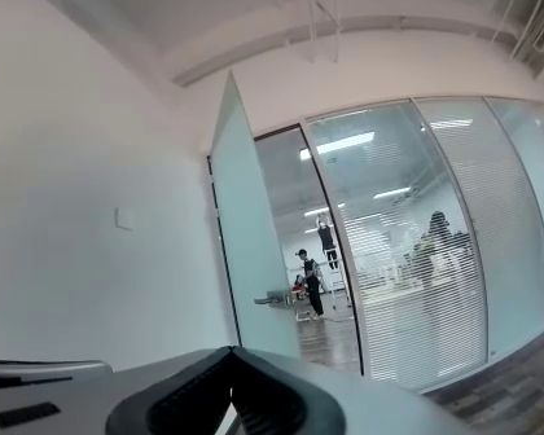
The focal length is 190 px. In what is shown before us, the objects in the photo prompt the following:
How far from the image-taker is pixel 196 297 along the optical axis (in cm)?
104.3

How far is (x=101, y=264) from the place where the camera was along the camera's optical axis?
1.690 ft

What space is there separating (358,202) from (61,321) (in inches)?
67.58

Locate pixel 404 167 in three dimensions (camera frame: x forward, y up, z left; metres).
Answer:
(1.457, 0.411, -1.050)

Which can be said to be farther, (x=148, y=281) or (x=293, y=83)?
(x=293, y=83)

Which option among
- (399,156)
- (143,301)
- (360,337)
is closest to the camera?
(143,301)

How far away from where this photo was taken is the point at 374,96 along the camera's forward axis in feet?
5.370

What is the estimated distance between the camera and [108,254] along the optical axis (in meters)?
0.556

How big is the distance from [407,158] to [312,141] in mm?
773

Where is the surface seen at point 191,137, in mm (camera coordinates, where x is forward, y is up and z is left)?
(1644, 746, 706)

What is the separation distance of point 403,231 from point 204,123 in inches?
77.99

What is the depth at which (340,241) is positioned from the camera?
1.377 meters

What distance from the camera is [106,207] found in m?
0.609

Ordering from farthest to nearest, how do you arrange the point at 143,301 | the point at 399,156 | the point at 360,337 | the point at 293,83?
1. the point at 293,83
2. the point at 399,156
3. the point at 360,337
4. the point at 143,301

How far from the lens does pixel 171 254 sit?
94.4cm

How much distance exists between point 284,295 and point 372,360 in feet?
3.457

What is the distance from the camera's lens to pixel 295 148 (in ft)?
5.421

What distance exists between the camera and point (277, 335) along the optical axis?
0.791m

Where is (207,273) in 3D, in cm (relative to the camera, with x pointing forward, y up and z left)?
(127.0, -39.2, 44.3)

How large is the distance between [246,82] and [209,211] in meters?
1.445

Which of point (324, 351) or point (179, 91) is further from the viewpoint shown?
point (179, 91)

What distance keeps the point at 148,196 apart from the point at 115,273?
46.2cm
